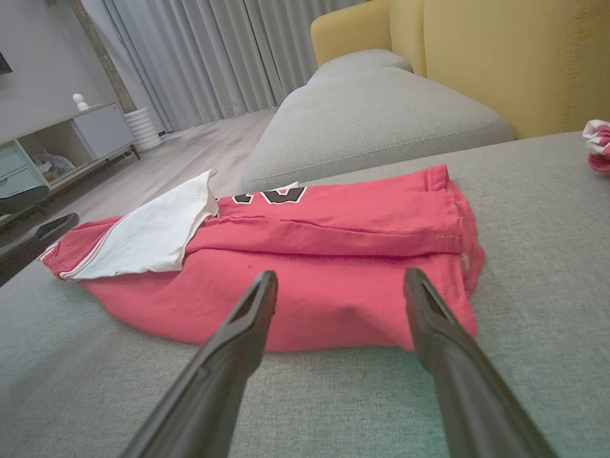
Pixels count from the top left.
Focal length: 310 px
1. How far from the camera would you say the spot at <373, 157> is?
57.5 centimetres.
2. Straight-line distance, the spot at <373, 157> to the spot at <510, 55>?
33.3 centimetres.
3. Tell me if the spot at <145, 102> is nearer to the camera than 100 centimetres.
No.
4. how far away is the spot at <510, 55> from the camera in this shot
57.6 centimetres.
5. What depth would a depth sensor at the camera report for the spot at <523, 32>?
51.7 centimetres.
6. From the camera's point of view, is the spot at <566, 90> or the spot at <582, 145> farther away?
The spot at <566, 90>.
